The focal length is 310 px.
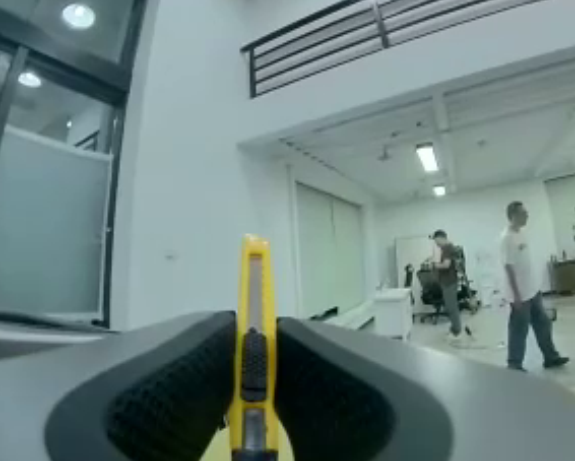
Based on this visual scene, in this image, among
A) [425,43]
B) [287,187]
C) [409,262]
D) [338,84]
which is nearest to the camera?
[425,43]

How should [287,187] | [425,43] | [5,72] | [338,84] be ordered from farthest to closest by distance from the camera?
[287,187] > [338,84] > [425,43] > [5,72]

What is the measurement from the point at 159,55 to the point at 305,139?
6.234 ft

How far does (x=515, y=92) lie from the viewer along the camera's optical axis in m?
2.44

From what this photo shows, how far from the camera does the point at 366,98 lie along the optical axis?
2256 millimetres

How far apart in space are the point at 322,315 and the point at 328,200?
1836mm

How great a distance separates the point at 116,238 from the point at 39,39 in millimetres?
1535

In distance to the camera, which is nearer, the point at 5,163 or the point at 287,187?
the point at 5,163

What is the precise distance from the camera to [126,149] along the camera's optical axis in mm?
2026

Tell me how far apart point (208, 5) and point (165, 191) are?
2139mm

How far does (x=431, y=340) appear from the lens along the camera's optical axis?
14.224ft

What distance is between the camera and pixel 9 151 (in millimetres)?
1469

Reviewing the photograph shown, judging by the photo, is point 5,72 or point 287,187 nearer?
point 5,72

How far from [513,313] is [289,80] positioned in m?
3.34

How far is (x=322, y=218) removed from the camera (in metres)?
4.80

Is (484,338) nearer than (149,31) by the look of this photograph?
No

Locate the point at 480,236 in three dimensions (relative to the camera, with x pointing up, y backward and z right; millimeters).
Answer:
(-236, -5622, 3770)

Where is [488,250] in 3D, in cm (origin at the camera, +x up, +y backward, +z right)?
(-51.7, -554.1, 388.8)

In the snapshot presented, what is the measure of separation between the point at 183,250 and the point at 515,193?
6145 mm

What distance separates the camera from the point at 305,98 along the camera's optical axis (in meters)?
2.53

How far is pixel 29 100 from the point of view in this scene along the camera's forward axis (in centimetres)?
157.7

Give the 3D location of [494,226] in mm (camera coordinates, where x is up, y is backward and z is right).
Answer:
(-58, -5502, 4034)

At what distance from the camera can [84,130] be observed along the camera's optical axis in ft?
6.46
